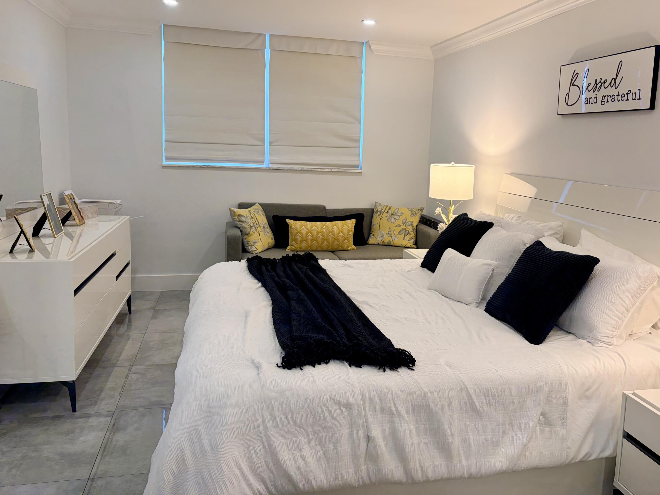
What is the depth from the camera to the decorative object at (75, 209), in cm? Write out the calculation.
Opposite edges: (66, 190), (82, 225)
Actual size across the view ≈ 27.5 cm
Apparent size = sqrt((82 - 66)^2 + (225 - 190)^2) = 38 px
Focal length ≈ 550 px
Distance from the camera = focal length * actual size / apparent size = 550 * 27.5 / 38 = 398.0 cm
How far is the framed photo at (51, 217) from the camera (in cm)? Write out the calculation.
Opposite edges: (43, 193), (59, 235)
Actual size across the view ≈ 28.8 cm
Apparent size = sqrt((59 - 43)^2 + (235 - 193)^2) = 45 px
Distance from the camera = focal length * actual size / apparent size = 550 * 28.8 / 45 = 352.0 cm
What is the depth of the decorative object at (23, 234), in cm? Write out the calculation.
Opposite edges: (30, 210), (31, 250)
Actual size across the view ≈ 22.2 cm
Apparent size = sqrt((31 - 30)^2 + (250 - 210)^2) = 40 px
Distance from the camera = focal length * actual size / apparent size = 550 * 22.2 / 40 = 305.2 cm
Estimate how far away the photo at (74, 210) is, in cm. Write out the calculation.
Opposite edges: (66, 190), (82, 225)
Actual size across the view ≈ 27.4 cm
Apparent size = sqrt((82 - 66)^2 + (225 - 190)^2) = 38 px
Distance from the camera = focal length * actual size / apparent size = 550 * 27.4 / 38 = 396.6 cm
